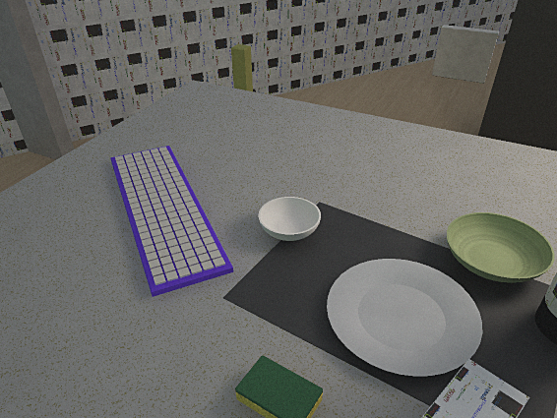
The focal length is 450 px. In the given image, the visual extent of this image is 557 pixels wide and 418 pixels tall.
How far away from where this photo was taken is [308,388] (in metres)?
0.529

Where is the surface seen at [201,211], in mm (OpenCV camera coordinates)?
(-141, 6, 830)

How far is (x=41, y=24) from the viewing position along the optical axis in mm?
2290

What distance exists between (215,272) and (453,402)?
1.263 feet

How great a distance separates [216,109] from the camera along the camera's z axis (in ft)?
3.988

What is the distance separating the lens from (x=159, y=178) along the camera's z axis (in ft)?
3.007

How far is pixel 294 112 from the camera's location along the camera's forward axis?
1196 mm

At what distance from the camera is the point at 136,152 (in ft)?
3.283

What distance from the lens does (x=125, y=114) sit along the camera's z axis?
272.3 cm

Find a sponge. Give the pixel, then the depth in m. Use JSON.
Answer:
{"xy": [279, 394], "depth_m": 0.523}

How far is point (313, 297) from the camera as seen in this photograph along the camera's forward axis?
676 millimetres

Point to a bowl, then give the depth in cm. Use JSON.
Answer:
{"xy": [499, 247], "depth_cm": 75.6}

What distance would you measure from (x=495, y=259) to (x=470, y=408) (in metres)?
0.341

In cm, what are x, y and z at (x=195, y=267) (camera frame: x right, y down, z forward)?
(-13.1, 9.2, 70.9)

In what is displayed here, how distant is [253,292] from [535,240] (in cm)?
46.3
